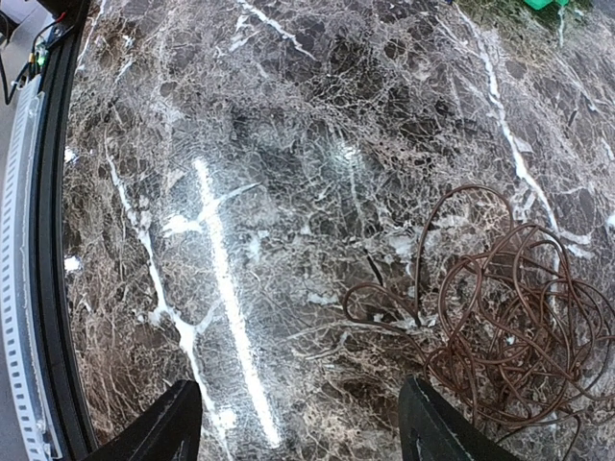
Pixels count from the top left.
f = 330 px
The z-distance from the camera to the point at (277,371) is 16.5 centimetres.
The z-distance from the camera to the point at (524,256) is 14.5 centimetres.
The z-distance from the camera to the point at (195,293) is 18.6 centimetres.
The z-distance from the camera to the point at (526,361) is 13.2 centimetres.
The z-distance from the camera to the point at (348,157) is 18.2 centimetres.
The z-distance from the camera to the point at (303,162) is 18.8 centimetres.
